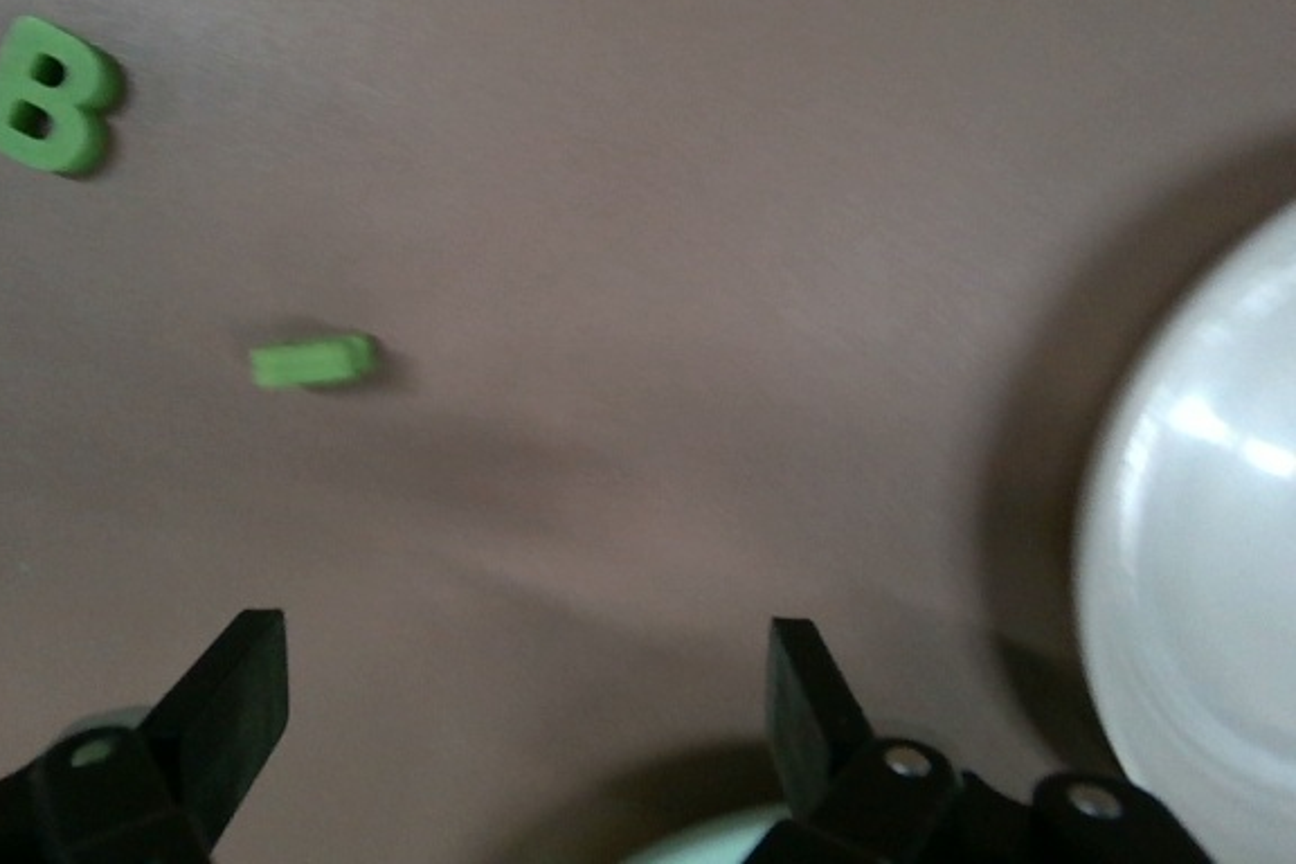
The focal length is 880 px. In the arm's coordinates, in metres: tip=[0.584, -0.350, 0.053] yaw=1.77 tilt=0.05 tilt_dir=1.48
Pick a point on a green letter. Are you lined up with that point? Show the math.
Green letter: pixel (48, 93)
Where the gripper would land: (532, 552)
Gap right in the image ≈ -0.107 m
Gap up in the image ≈ 0.115 m
Image right, in the arm's axes = (cos(yaw), sin(yaw)) = (cos(1.77), sin(1.77)) = (-0.198, 0.980)
Image up, in the arm's axes = (-sin(yaw), cos(yaw)) = (-0.980, -0.198)
Move = gap right × image right + gap up × image up = -0.107 × (-0.198, 0.980) + 0.115 × (-0.980, -0.198) = (-0.092, -0.128) m
New position = tip + move = (0.584, -0.350) + (-0.092, -0.128) = (0.492, -0.478) m
Distance to move = √((-0.092)² + (-0.128)²) = 0.158 m
Lined up (within 0.02 m)? 0.158 ≥ 0.02, so no
